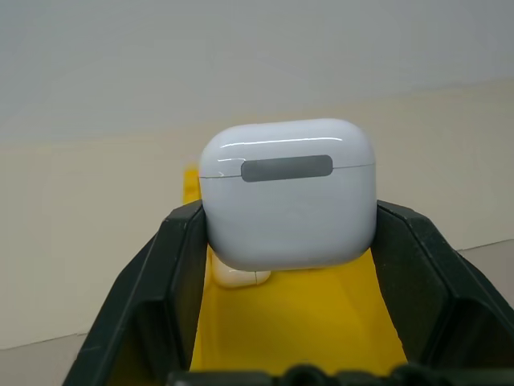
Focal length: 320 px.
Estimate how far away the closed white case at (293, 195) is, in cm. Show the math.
Actual size ≈ 4.7 cm
Endpoints: (204, 209), (375, 184)
Size in the image = √((375 − 204)² + (209 − 184)²) = 173 px
Distance = focal length × actual size ÷ size in the image = 320 × 4.7 ÷ 173 = 8.7 cm
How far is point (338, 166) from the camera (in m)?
0.081
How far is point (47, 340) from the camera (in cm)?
19.1
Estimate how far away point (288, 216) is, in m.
0.085
